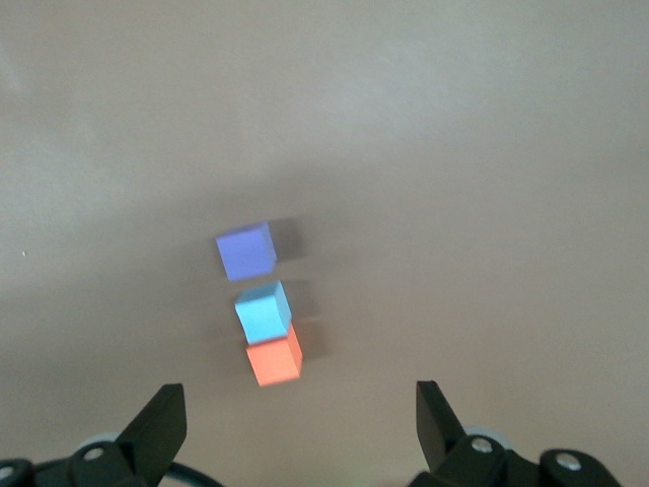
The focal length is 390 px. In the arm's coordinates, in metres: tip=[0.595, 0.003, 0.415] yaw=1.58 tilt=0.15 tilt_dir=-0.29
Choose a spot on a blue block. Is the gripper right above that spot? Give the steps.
Blue block: at (262, 306)
Where the gripper would land: (328, 212)
Error right in the picture: about -0.092 m
Error up in the picture: about -0.120 m
Picture right, in the arm's axes = (cos(yaw), sin(yaw)) = (cos(1.58), sin(1.58)) = (-0.009, 1.000)
Picture up, in the arm's axes = (-sin(yaw), cos(yaw)) = (-1.000, -0.009)
Move = error right * picture right + error up * picture up = -0.092 * (-0.009, 1.000) + (-0.120) * (-1.000, -0.009) = (0.121, -0.091) m
Goal = tip + move = (0.595, 0.003) + (0.121, -0.091) = (0.716, -0.088) m
Distance to move = sqrt(0.121^2 + (-0.091)^2) = 0.151 m
Lined up (within 0.02 m)? 0.151 >= 0.02, so no
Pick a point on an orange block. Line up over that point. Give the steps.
Orange block: at (276, 359)
Where the gripper would land: (328, 212)
Error right in the picture: about -0.078 m
Error up in the picture: about -0.205 m
Picture right, in the arm's axes = (cos(yaw), sin(yaw)) = (cos(1.58), sin(1.58)) = (-0.009, 1.000)
Picture up, in the arm's axes = (-sin(yaw), cos(yaw)) = (-1.000, -0.009)
Move = error right * picture right + error up * picture up = -0.078 * (-0.009, 1.000) + (-0.205) * (-1.000, -0.009) = (0.206, -0.076) m
Goal = tip + move = (0.595, 0.003) + (0.206, -0.076) = (0.801, -0.073) m
Distance to move = sqrt(0.206^2 + (-0.076)^2) = 0.220 m
Lined up already (within 0.02 m)? 0.220 >= 0.02, so no
